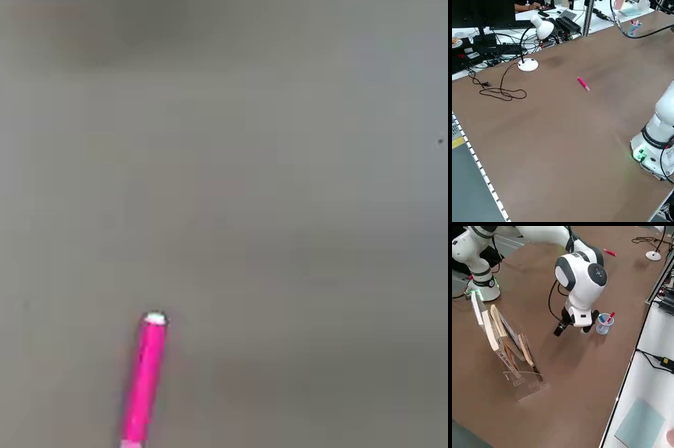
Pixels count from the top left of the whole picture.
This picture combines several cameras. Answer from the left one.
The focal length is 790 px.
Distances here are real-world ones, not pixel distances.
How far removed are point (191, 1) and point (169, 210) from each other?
0.147 m

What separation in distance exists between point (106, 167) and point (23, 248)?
84 millimetres

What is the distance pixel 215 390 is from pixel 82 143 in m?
0.208

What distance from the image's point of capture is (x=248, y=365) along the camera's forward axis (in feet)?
1.943

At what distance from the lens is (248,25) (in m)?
0.584

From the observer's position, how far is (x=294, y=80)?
592mm

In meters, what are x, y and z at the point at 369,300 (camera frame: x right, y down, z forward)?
(0.106, 0.058, 0.607)

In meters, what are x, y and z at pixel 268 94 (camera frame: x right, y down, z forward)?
(0.029, -0.092, 0.589)

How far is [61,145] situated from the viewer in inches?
22.19

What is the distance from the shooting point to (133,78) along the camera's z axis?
571 mm

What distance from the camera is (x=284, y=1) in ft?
1.930

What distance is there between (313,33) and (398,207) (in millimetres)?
140

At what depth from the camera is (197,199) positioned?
58.2cm

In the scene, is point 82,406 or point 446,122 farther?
point 446,122

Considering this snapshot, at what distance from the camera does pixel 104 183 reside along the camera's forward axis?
0.570 metres

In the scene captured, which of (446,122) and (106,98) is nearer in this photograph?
(106,98)
